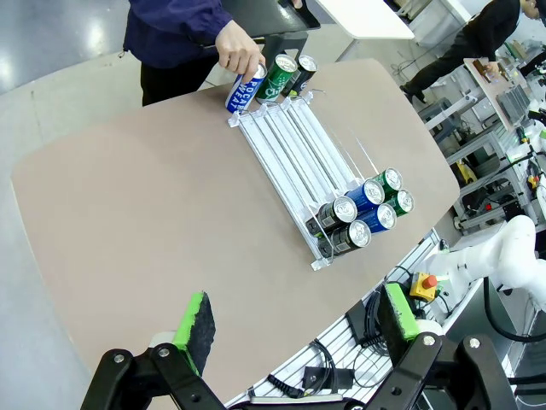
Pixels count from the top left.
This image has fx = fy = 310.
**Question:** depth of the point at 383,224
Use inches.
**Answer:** 22.4 inches

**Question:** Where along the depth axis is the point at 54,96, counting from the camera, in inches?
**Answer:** 52.5 inches

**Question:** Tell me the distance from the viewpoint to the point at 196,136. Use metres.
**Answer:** 0.625 metres

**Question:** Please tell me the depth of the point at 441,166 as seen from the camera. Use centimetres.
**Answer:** 96.7 centimetres

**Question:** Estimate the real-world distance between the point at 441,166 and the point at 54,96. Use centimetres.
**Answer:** 190.5 centimetres

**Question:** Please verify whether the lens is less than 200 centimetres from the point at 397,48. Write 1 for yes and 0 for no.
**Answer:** 0

